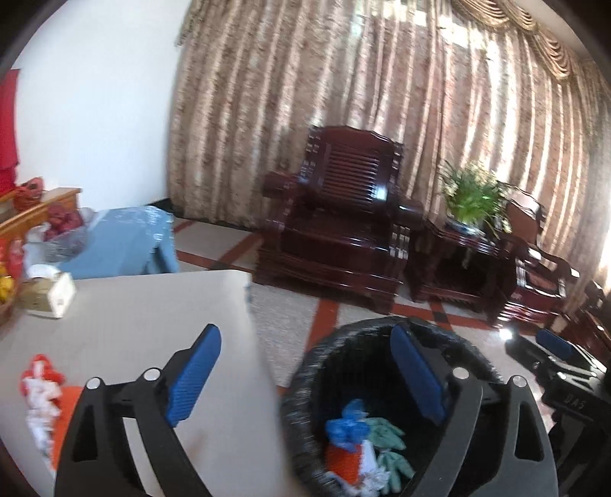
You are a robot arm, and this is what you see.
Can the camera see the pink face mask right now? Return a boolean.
false
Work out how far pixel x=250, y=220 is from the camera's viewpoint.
6.7 feet
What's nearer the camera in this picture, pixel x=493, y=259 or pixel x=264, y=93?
pixel x=493, y=259
